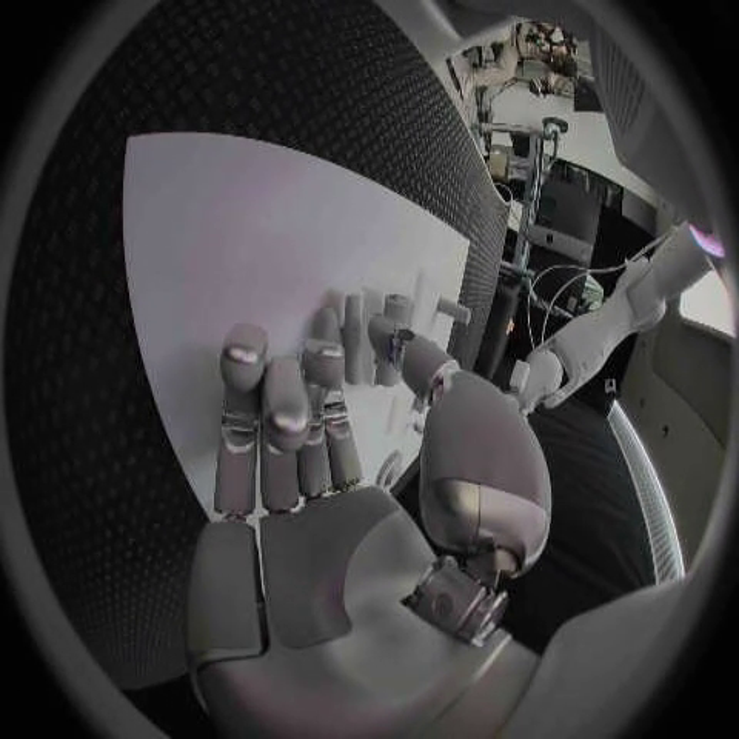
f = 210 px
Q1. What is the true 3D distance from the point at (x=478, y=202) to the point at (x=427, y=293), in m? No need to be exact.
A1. 0.21 meters

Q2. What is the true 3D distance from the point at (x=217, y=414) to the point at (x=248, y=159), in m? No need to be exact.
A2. 0.11 meters

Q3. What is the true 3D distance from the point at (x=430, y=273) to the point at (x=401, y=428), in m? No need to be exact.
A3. 0.18 meters

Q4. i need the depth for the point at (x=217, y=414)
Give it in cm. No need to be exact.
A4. 10 centimeters

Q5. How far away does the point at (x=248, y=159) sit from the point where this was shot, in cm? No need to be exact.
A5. 7 centimeters

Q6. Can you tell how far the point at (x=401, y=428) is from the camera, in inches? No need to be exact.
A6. 12 inches

